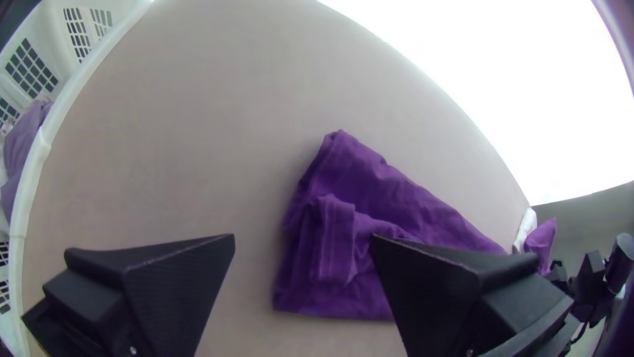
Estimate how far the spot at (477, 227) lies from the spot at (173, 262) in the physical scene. around 44.7 centimeters
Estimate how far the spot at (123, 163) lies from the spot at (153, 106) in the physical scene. around 5.8 centimeters
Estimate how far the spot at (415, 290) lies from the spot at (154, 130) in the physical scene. around 21.5 centimeters
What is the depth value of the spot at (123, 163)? around 15.2 centimeters
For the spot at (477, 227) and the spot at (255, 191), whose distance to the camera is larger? the spot at (477, 227)
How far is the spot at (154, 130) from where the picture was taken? around 16.7 centimeters
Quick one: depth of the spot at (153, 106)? around 16.9 centimeters
